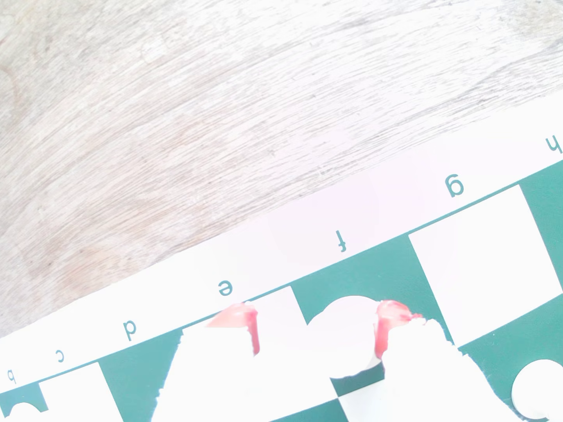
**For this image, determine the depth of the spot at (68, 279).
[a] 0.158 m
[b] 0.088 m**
a

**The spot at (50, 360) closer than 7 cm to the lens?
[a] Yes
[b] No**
b

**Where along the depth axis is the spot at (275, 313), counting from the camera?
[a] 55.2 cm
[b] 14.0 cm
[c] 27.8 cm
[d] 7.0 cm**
b

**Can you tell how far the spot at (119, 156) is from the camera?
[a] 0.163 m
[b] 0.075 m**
a

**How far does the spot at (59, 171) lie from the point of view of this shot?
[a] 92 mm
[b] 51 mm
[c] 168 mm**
c

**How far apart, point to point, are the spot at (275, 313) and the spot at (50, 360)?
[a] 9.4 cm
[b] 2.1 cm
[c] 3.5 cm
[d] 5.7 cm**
a

